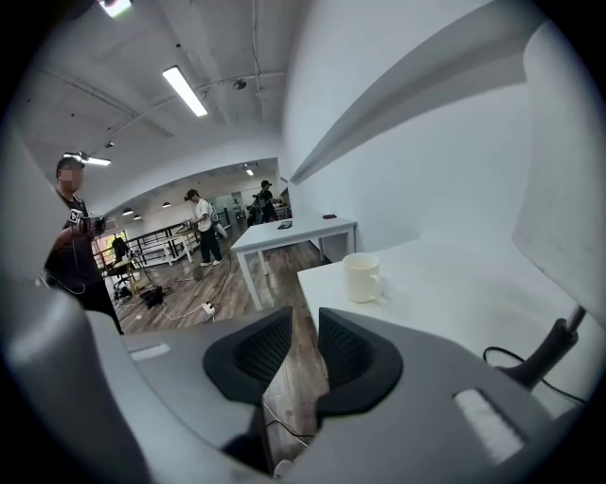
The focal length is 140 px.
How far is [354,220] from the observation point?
1.15 m

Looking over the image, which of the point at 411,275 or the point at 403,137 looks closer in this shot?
the point at 411,275

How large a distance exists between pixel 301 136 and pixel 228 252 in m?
3.04

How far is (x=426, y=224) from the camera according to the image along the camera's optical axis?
51.8 centimetres

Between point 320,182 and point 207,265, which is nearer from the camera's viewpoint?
point 320,182

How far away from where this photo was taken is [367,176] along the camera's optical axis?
2.777 ft

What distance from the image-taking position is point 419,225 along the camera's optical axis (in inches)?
21.88

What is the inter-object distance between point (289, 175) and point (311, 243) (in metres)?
1.59

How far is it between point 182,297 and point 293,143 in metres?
2.95

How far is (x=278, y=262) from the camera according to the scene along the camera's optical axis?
240.1cm

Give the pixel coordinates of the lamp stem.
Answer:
(544, 360)

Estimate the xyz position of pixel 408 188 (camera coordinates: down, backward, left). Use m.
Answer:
(-0.236, -0.572, -0.490)

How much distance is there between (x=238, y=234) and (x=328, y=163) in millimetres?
3848

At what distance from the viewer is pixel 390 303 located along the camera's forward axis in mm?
274

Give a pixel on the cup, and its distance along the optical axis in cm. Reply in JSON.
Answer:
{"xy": [362, 277], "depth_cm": 28.1}

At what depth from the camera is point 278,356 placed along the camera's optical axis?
0.08m

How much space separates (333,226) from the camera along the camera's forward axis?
3.613 ft

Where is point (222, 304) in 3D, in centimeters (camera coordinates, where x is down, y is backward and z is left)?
(78.7, -145.5, 96.8)
